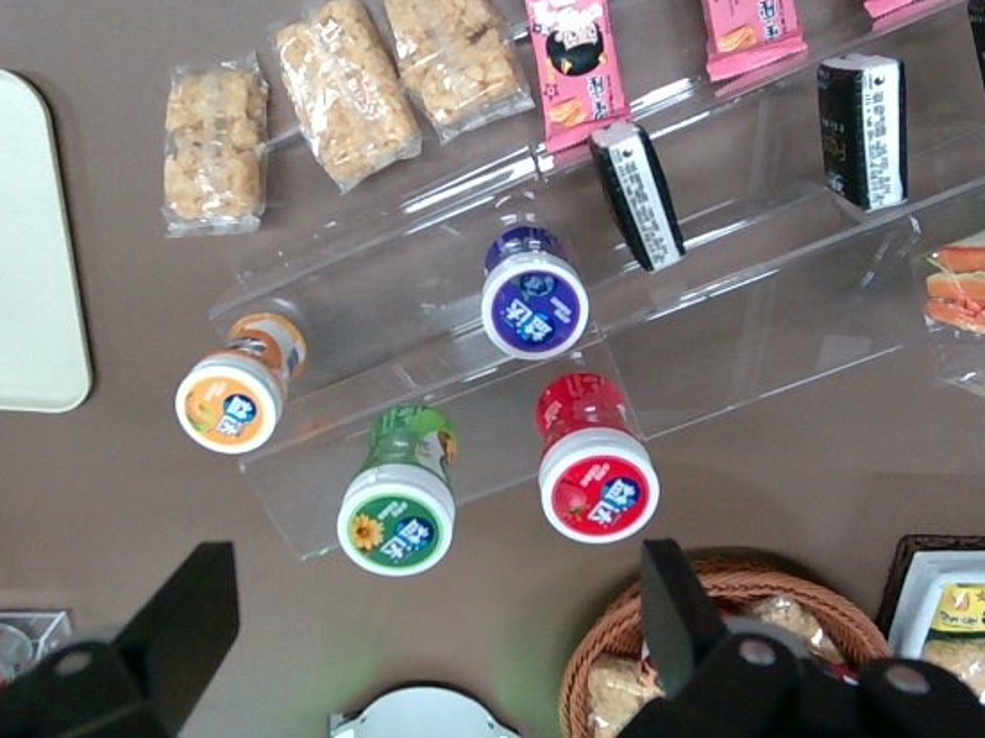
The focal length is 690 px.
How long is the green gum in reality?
93 mm.
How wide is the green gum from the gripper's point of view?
51 mm.
